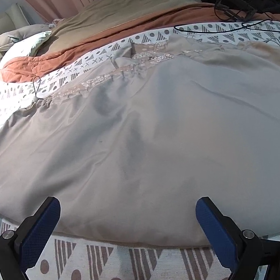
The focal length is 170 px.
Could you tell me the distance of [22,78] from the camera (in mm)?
647

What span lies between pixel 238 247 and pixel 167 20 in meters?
0.658

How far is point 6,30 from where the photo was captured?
891 millimetres

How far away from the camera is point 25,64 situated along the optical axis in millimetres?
667

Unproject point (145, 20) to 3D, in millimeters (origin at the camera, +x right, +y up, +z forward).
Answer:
(30, 453, 553)

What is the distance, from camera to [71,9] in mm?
1025

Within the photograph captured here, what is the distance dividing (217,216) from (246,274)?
46 millimetres

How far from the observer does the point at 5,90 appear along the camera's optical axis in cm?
60.9

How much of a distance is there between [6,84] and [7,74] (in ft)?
0.299

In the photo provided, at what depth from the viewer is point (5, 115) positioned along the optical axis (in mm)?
592

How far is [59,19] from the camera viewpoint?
3.486ft

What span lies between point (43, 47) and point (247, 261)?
1.078 m

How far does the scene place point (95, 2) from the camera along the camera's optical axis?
96.9 cm

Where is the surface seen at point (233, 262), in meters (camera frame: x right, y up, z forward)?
(0.046, -0.056, 0.059)
